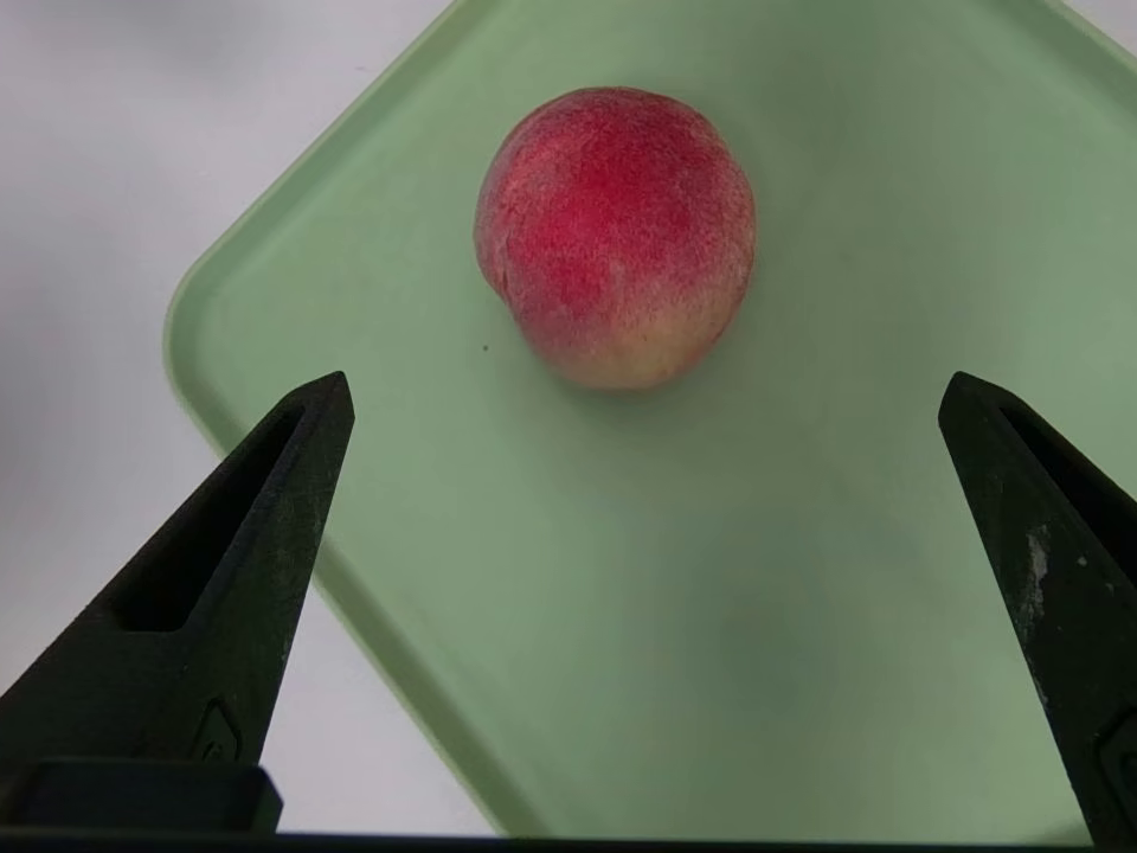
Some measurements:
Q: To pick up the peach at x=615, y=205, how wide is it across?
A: 6.4 centimetres
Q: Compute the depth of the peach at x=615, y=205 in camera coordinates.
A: The camera is 16.7 centimetres from the peach at x=615, y=205.
